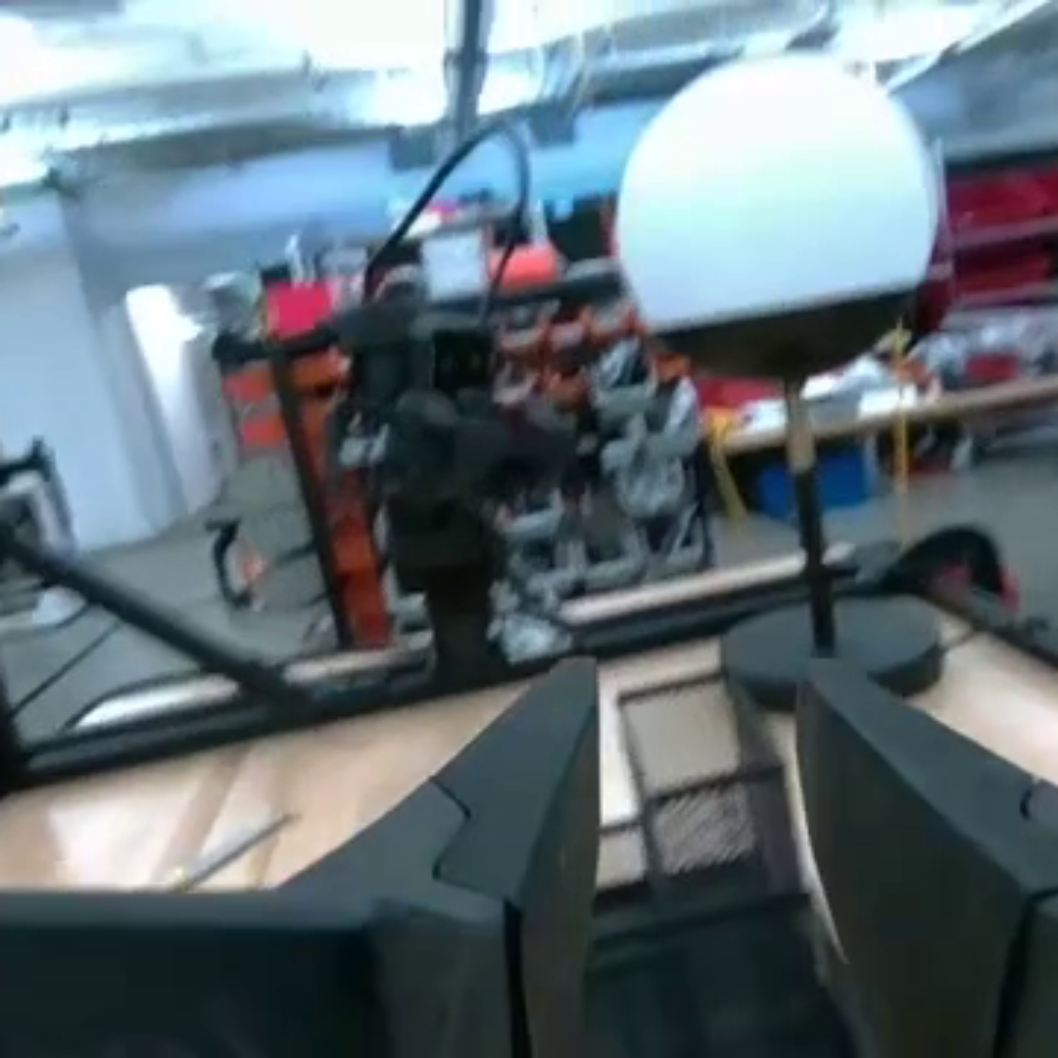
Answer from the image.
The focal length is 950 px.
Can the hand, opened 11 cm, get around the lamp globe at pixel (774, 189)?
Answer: Nope
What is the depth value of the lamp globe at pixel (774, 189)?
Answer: That's 53.3 cm.
